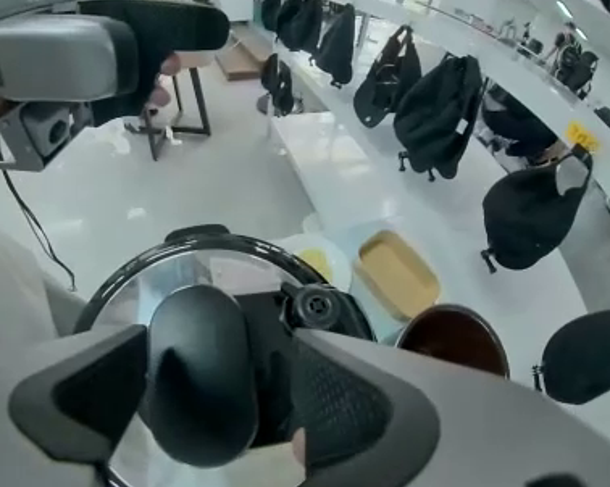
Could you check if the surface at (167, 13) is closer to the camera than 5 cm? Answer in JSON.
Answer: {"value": false}
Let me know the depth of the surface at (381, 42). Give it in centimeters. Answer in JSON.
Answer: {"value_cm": 59}
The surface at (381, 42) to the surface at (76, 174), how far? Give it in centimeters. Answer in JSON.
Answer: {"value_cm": 187}
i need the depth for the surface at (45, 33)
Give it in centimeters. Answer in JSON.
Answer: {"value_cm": 3}
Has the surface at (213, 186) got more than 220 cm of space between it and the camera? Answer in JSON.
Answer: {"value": false}
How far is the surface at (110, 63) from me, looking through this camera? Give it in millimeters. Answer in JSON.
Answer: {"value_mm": 43}
